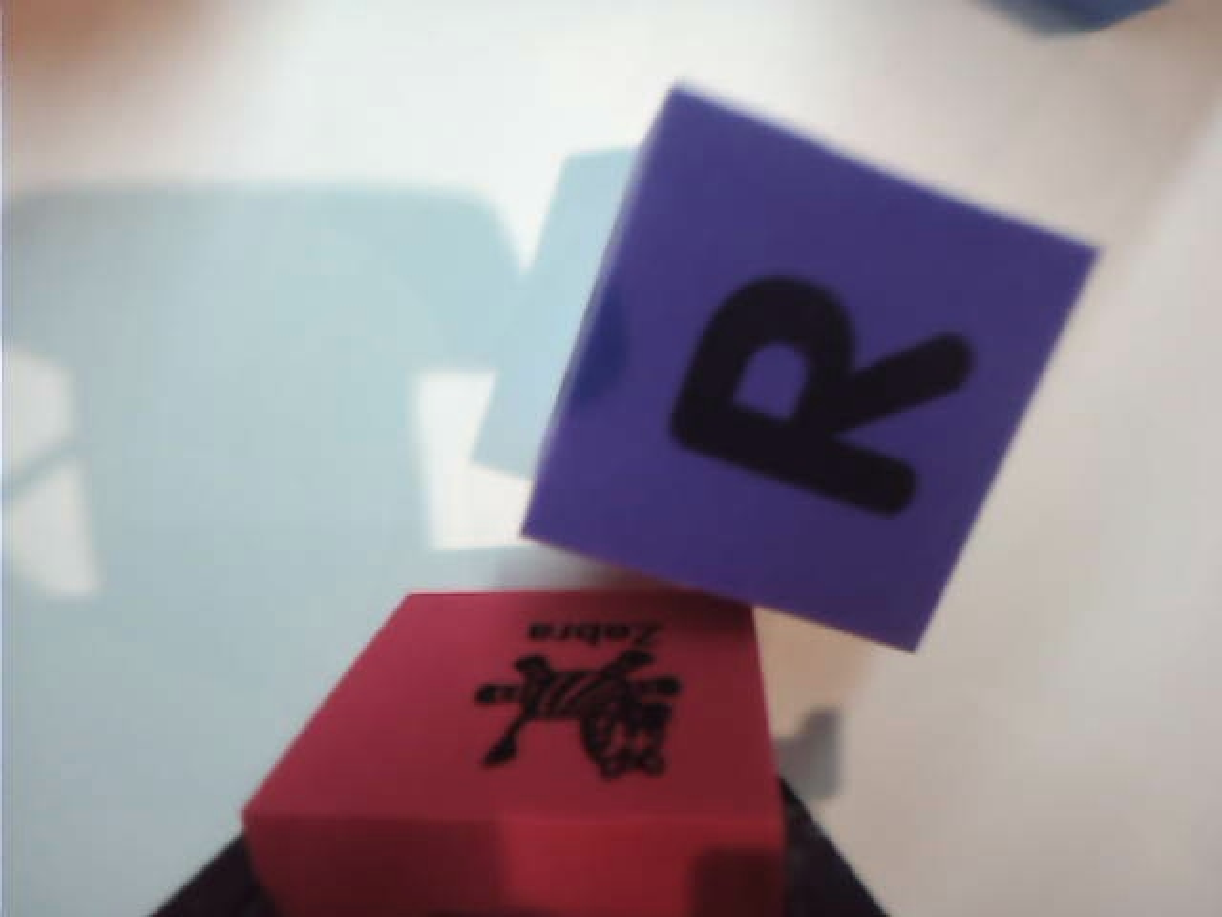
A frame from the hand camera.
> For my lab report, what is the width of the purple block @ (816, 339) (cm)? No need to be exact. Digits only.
5
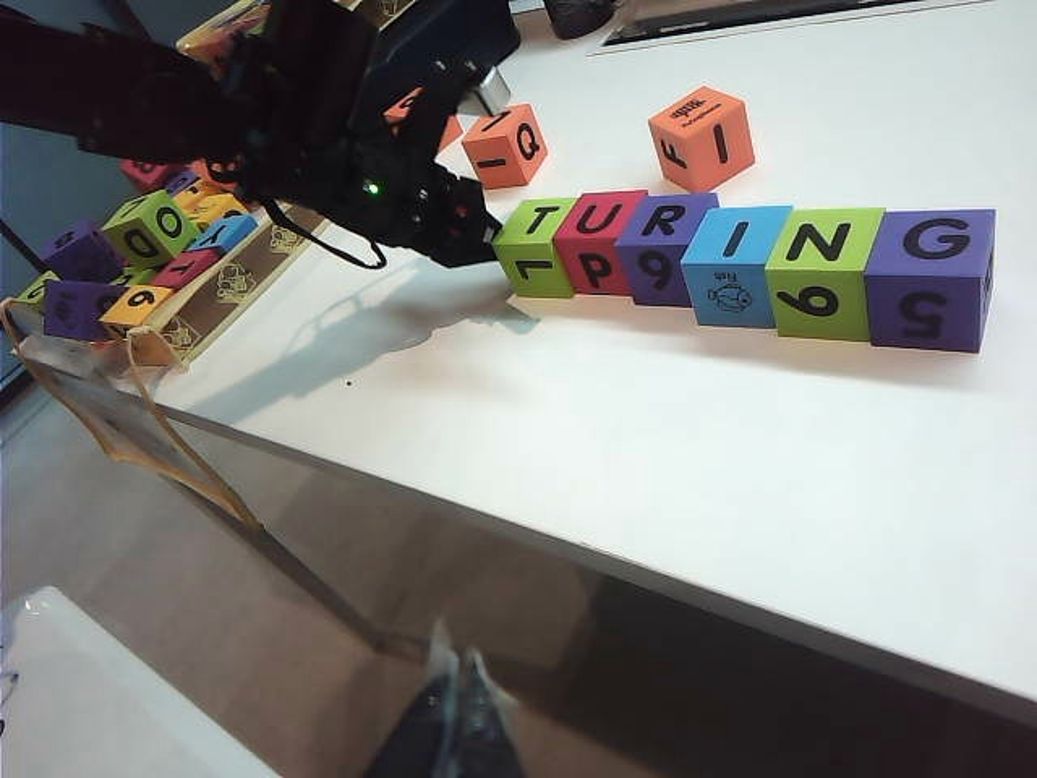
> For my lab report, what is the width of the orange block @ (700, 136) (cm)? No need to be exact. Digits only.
7
